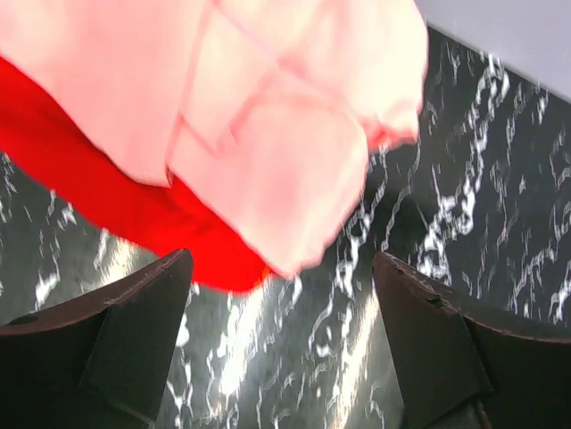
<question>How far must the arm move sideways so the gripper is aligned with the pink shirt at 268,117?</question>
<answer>left: 1.1 cm</answer>
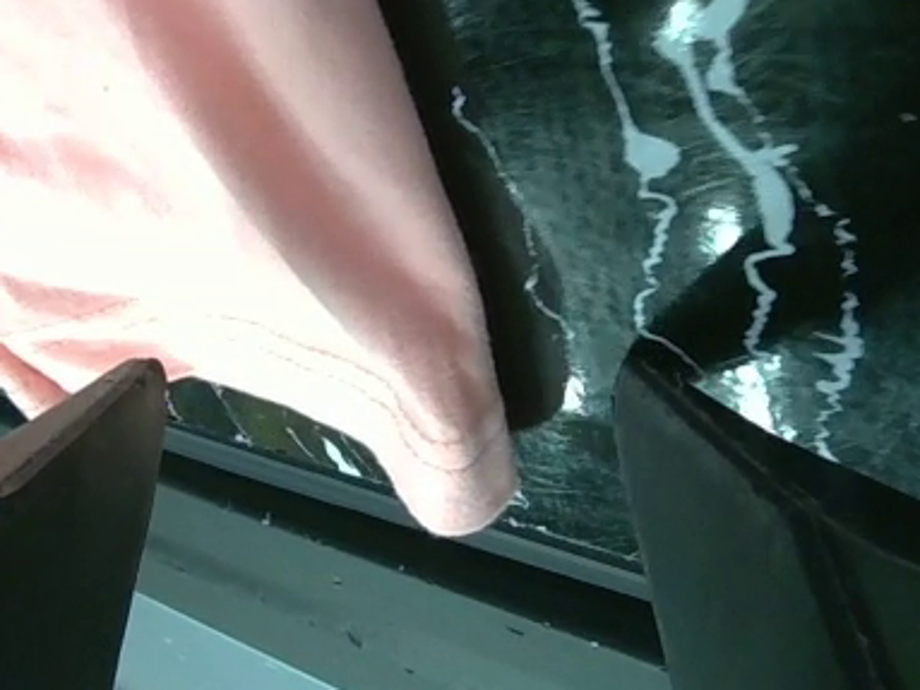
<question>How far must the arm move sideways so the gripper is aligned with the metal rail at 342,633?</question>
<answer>left: 1.8 cm</answer>
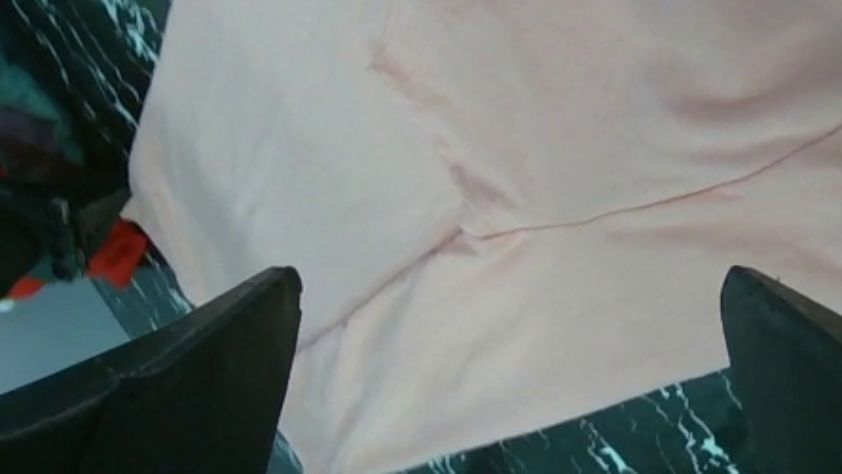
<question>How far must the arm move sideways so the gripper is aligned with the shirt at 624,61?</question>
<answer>right: 4.0 cm</answer>
